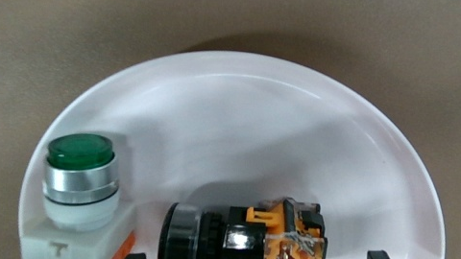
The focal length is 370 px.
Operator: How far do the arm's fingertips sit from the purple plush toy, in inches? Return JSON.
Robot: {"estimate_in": null}
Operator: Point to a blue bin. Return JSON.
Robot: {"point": null}
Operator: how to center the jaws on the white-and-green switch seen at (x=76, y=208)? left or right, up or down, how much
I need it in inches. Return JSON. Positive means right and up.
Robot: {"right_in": -2.7, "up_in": 1.1}
